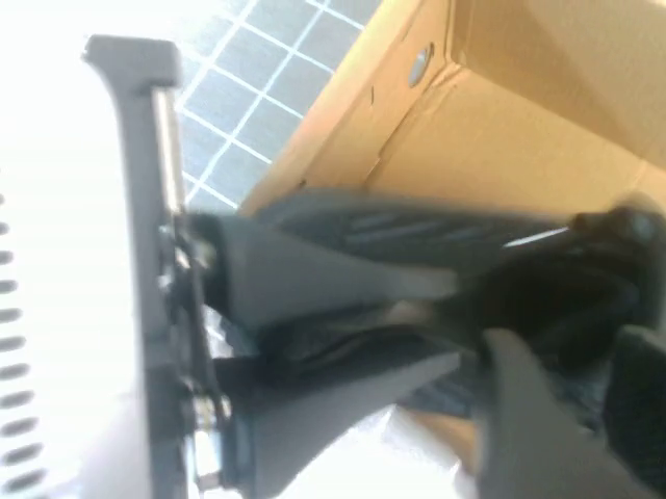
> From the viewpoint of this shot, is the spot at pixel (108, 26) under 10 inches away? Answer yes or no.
No
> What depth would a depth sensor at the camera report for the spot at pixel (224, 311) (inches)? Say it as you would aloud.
Five inches
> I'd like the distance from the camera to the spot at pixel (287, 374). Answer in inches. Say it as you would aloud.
Six inches
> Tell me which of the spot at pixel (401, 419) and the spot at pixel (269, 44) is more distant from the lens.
The spot at pixel (269, 44)
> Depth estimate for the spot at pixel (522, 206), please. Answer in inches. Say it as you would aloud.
Sixteen inches
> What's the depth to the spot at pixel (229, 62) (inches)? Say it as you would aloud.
Eighteen inches
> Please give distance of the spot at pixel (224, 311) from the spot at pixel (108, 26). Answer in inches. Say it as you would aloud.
Seventeen inches
